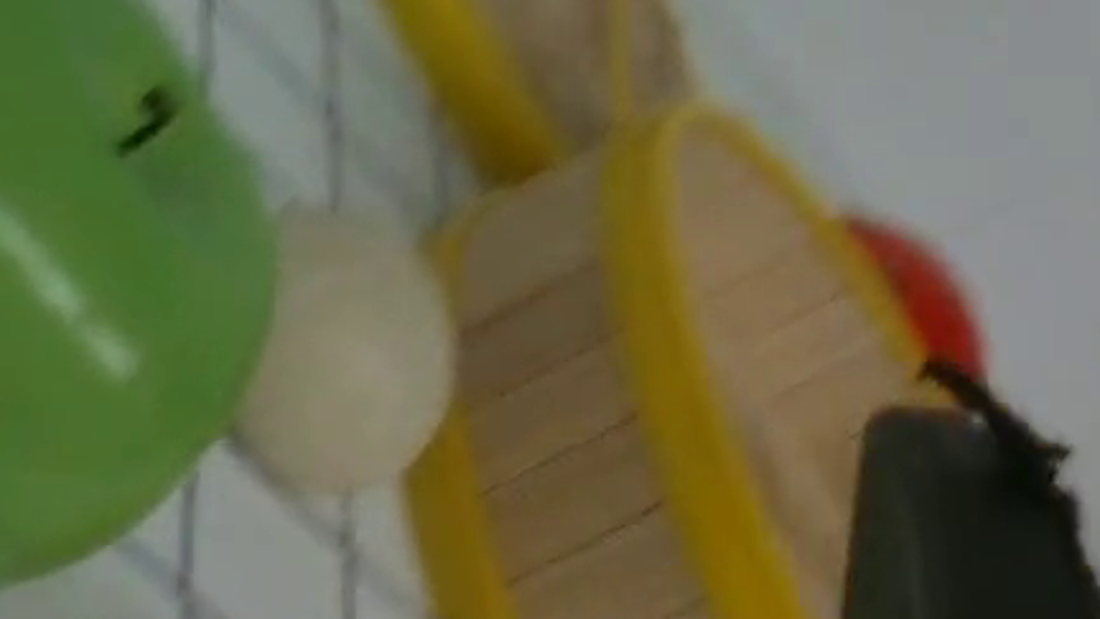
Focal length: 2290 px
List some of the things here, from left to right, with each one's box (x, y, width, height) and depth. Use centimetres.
- white round object: [237, 209, 216, 285]; 40.8 cm
- red object: [843, 214, 142, 163]; 64.1 cm

